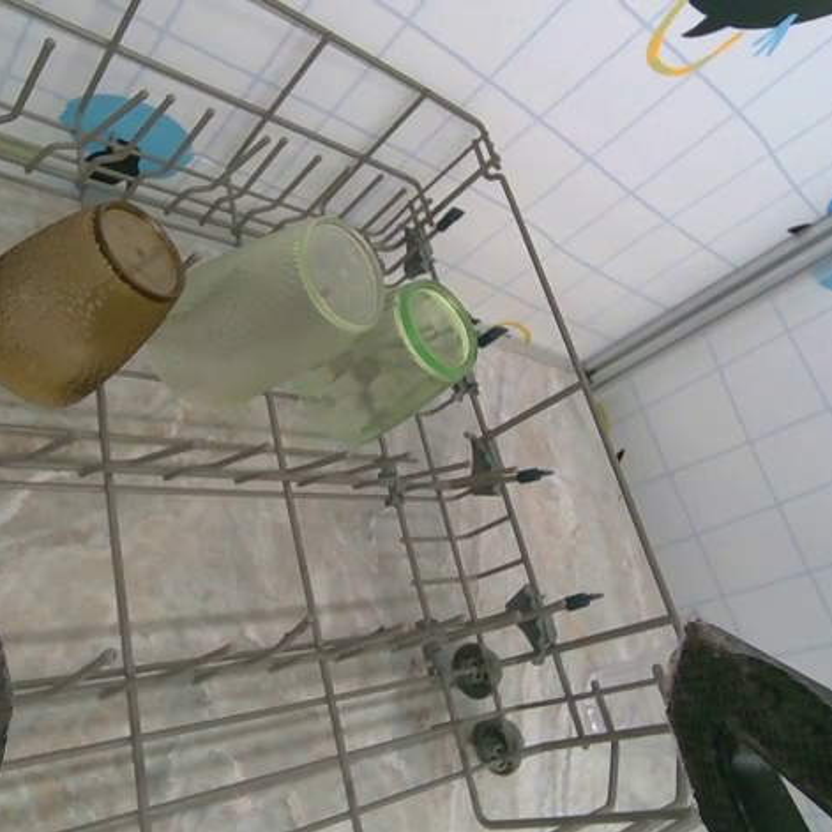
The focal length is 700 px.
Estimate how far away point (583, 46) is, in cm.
47.5
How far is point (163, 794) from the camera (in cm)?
32.4
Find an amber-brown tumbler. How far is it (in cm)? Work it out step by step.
Position in the image: (75, 299)
Edges: (23, 240), (126, 360)
Apparent size = sqrt((126 - 23)^2 + (360 - 240)^2) = 158 px
Real size: about 6.6 cm
Depth = focal length * real size / apparent size = 700 * 6.6 / 158 = 29.2 cm
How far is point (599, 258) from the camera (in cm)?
69.4
